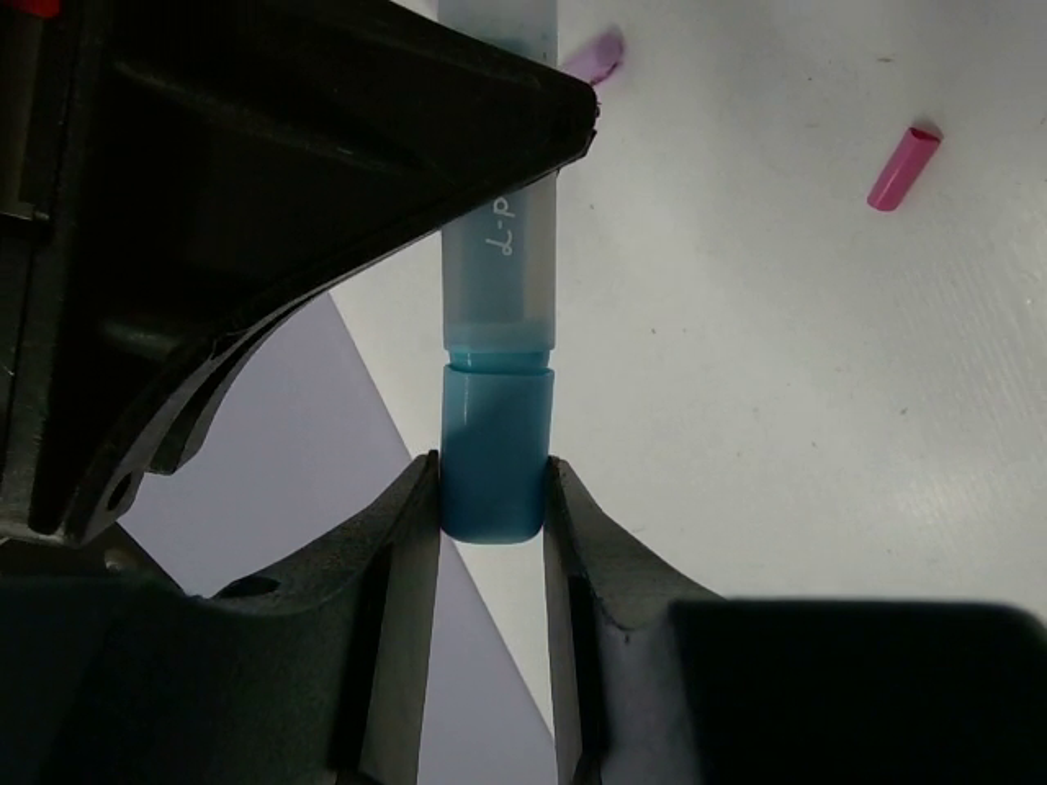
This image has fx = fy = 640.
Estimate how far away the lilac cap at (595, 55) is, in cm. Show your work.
Physical span ≈ 2.1 cm
Edge pixels: (586, 43), (611, 76)
Span in pixels = √((611 - 586)² + (76 - 43)²) = 41 px
Distance = focal length · physical span / span in pixels = 640 · 2.1 / 41 = 32.8 cm
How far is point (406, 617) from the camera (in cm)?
9.7
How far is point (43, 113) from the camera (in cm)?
9.1
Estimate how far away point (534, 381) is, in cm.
13.0
